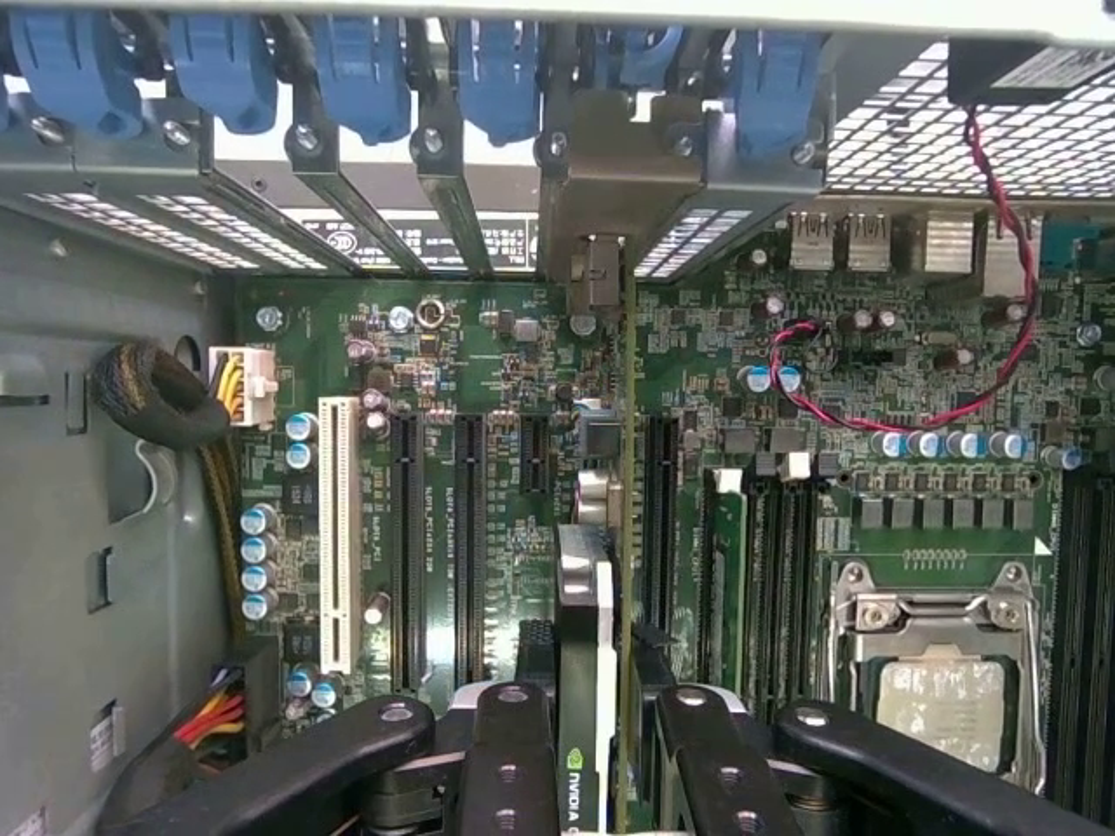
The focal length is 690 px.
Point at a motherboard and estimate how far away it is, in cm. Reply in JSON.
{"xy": [861, 570], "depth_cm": 22.8}
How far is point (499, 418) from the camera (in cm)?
22.3
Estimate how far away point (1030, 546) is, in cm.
23.1
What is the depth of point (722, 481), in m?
0.21
